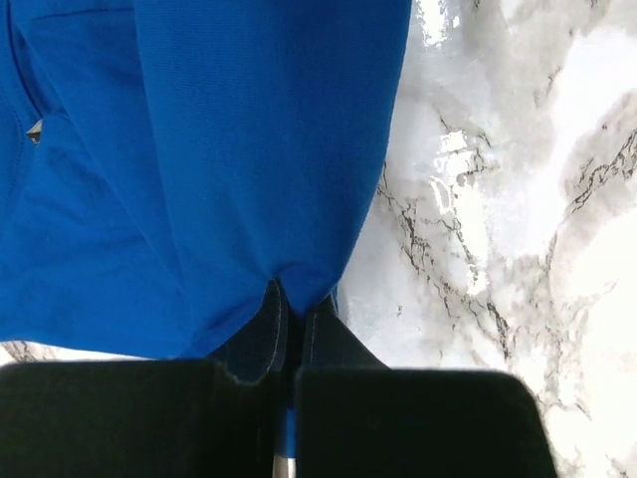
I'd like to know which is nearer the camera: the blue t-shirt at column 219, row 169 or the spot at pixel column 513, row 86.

The blue t-shirt at column 219, row 169.

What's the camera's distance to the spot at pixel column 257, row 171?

About 12.4 cm.

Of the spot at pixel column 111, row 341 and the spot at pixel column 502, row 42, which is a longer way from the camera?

The spot at pixel column 111, row 341.

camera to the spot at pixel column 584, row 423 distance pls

About 19.1 cm.

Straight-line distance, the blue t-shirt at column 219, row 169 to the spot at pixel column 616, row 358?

About 19.6 cm.

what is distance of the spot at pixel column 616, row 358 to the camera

About 18.0 cm.

